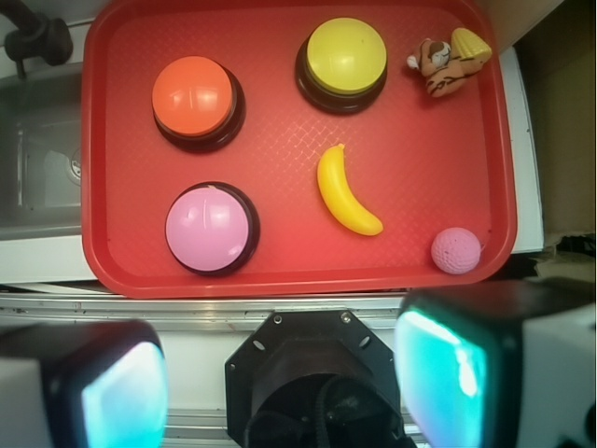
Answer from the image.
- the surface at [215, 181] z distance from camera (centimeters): 28.6
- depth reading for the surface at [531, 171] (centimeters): 29.4
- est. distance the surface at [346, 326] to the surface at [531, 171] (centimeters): 24.4
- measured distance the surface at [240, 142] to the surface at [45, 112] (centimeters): 21.0
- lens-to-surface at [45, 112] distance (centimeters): 29.8
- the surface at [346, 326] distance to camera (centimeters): 26.9
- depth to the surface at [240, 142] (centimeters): 28.7
